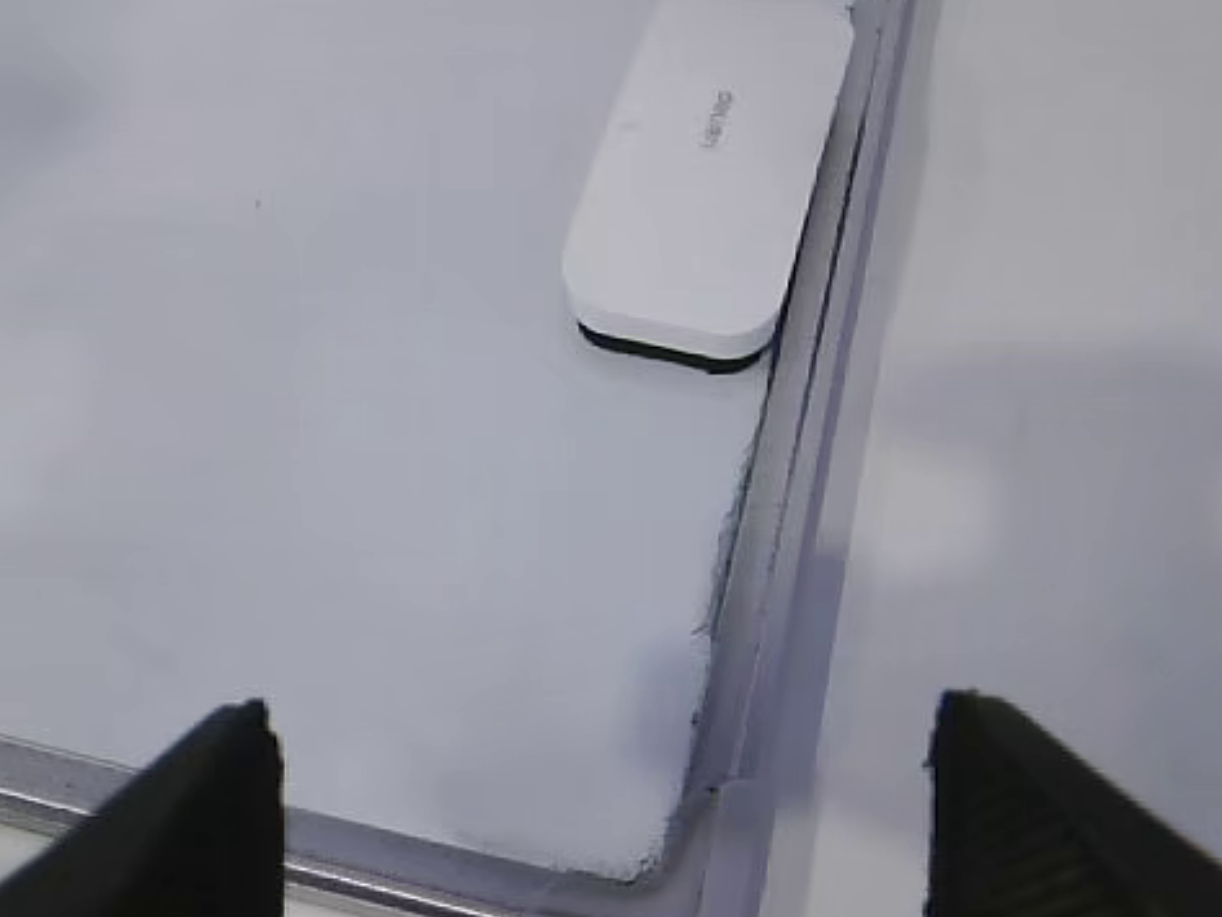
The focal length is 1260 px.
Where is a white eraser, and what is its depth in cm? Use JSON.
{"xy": [685, 236], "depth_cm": 34.8}
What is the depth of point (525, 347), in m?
0.364
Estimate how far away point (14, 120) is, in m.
0.411
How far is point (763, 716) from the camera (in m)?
0.304
